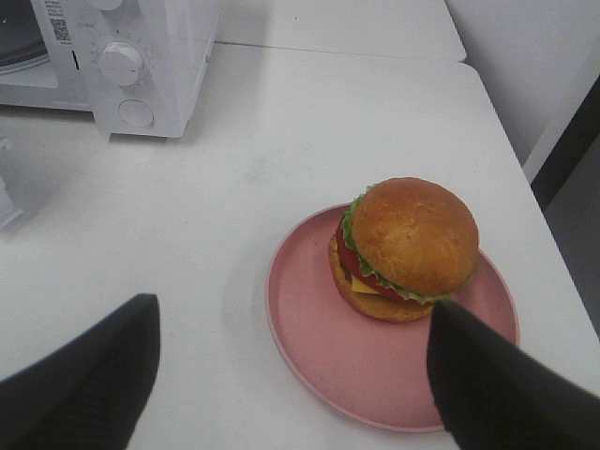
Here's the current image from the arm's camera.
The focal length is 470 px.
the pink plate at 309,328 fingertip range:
25.2 cm
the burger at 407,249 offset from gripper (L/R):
7.8 cm right
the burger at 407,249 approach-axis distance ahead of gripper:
19.1 cm
